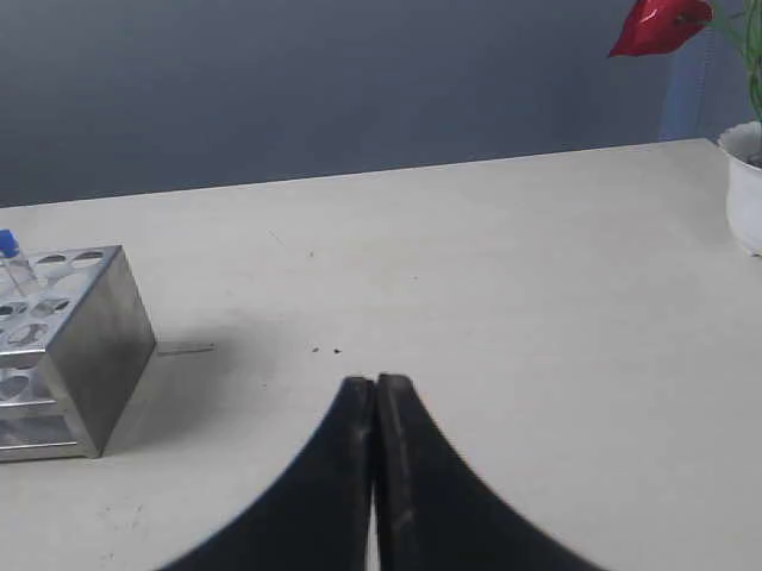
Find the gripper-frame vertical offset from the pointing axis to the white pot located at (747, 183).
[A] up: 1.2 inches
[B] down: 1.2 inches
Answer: [B]
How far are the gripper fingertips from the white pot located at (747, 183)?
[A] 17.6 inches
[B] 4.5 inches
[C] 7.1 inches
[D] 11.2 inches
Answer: [A]
